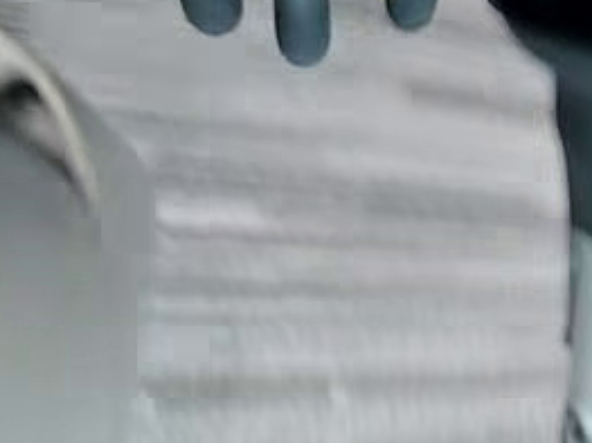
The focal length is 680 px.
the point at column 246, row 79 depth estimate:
0.571 meters
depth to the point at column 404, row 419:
0.633 meters
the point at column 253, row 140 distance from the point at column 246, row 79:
0.051 meters
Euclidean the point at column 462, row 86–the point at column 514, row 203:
0.130 meters
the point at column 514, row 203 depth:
0.665 meters
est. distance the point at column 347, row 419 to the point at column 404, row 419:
0.057 meters
